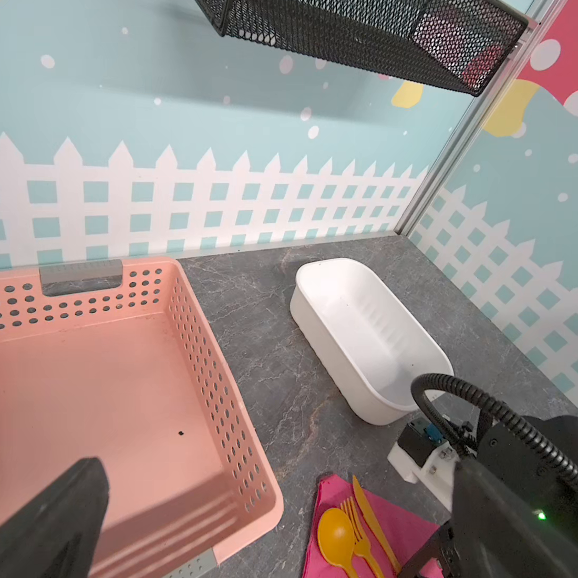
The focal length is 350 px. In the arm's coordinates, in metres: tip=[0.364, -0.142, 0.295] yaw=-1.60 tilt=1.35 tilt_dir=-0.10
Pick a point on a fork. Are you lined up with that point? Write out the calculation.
Fork: pixel (362, 545)
Spot straight below the gripper: below the picture
Offset right in the picture ≈ 0.182 m
Offset up in the picture ≈ 0.069 m
Picture right, in the arm's axes = (cos(yaw), sin(yaw)) = (cos(-1.60), sin(-1.60)) = (-0.029, -1.000)
Picture up, in the arm's axes = (-sin(yaw), cos(yaw)) = (1.000, -0.029)
Move = offset right × picture right + offset up × picture up = 0.182 × (-0.029, -1.000) + 0.069 × (1.000, -0.029) = (0.064, -0.184) m
Target = tip + move = (0.364, -0.142) + (0.064, -0.184) = (0.428, -0.326) m
Length of the move = √(0.064² + (-0.184)²) = 0.195 m
Lined up (within 0.02 m)? 0.195 ≥ 0.02, so no
